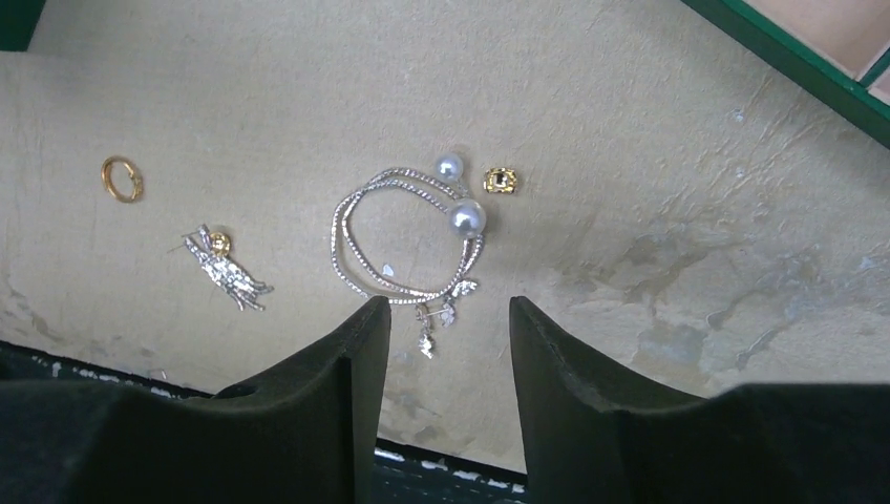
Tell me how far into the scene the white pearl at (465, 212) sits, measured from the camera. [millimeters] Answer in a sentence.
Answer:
The white pearl at (465, 212) sits 182 millimeters from the camera.
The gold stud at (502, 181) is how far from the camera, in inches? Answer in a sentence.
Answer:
In this image, the depth of the gold stud at (502, 181) is roughly 6.9 inches.
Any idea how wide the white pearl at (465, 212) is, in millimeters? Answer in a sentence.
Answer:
Edge to edge, the white pearl at (465, 212) spans 15 millimeters.
